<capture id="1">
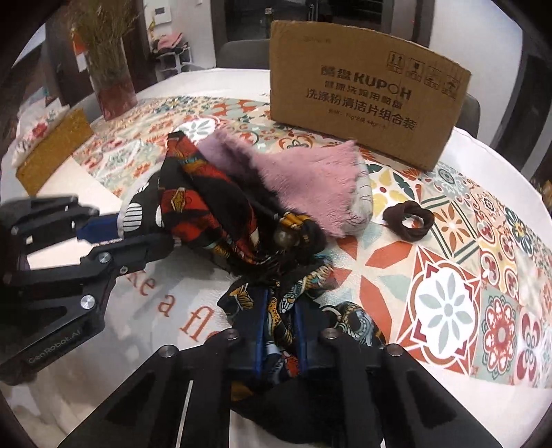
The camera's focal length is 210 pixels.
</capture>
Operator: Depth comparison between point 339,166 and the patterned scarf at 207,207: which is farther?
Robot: Probably point 339,166.
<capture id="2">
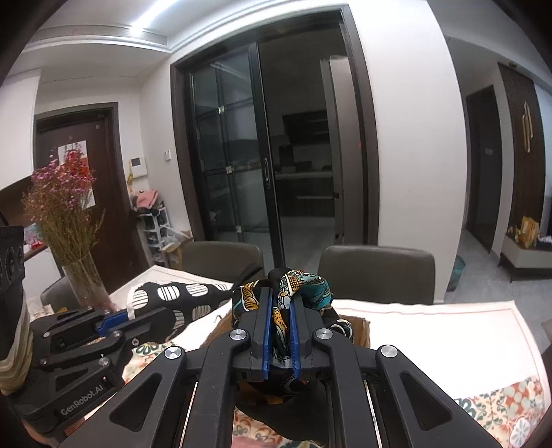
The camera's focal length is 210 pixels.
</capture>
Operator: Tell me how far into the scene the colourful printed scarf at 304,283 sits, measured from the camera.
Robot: Close to 11.7 cm.
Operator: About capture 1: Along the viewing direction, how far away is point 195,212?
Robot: I'd estimate 11.0 cm.
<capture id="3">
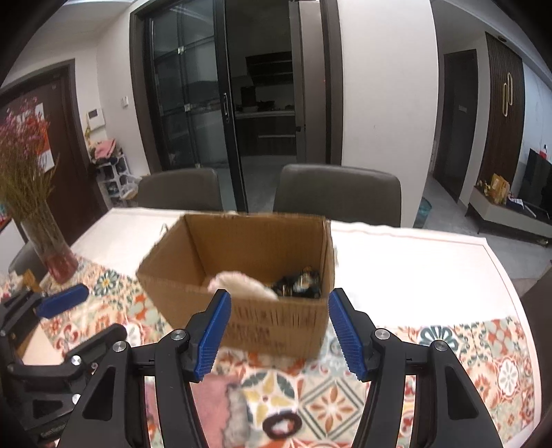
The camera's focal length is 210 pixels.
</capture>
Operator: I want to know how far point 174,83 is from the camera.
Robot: 114.8 cm.
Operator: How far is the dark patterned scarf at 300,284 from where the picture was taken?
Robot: I'd say 27.4 cm.
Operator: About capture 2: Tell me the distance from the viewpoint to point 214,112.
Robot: Looks like 144.1 cm.
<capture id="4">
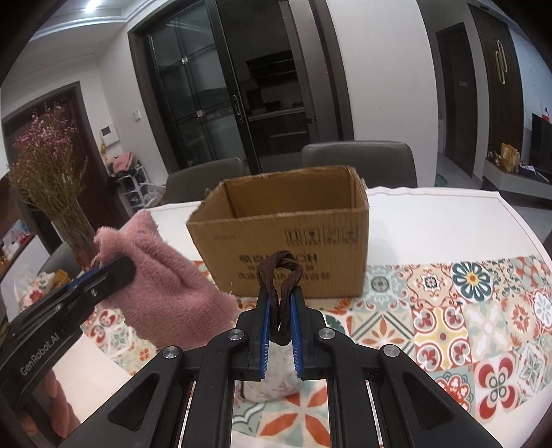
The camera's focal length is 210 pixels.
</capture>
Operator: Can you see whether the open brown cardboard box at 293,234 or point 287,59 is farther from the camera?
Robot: The more distant is point 287,59.
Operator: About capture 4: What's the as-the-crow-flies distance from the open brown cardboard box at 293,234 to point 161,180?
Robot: They're about 195.4 cm apart.
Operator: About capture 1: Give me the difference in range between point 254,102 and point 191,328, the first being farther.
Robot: My estimate is 20.5 cm.
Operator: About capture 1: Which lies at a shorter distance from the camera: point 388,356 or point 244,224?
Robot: Point 388,356 is closer.
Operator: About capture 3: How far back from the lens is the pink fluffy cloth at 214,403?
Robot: I'd estimate 19.7 cm.
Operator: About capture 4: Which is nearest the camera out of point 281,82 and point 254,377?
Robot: It's point 254,377.
